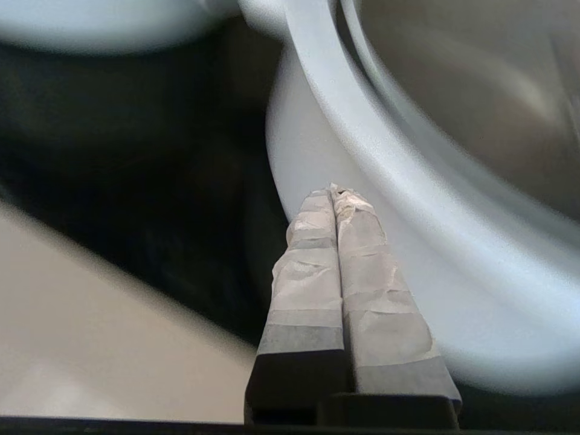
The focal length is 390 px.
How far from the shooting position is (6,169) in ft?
0.788

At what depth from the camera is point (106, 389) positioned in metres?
0.194

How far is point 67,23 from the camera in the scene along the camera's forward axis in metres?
0.278

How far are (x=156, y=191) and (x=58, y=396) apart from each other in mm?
124

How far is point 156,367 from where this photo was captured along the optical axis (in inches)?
8.07

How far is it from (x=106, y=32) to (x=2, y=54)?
0.226 ft

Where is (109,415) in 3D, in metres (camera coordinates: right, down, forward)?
(-0.088, 0.096, 0.190)

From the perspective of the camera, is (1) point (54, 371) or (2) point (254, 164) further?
(2) point (254, 164)

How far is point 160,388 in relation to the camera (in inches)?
7.87

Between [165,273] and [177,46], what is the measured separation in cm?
19.4

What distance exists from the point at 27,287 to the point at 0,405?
5.8 cm

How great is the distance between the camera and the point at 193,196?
10.14 inches

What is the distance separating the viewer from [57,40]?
280 millimetres

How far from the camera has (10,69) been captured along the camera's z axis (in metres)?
0.265

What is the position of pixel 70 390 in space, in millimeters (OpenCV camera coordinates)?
(-107, 84, 191)

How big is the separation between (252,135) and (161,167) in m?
0.069

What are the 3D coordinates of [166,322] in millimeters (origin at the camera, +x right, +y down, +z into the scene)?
(-69, 59, 219)

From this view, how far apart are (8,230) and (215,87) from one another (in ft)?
0.559

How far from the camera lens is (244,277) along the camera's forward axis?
0.792ft

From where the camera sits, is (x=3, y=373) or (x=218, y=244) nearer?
(x=3, y=373)

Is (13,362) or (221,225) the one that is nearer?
(13,362)
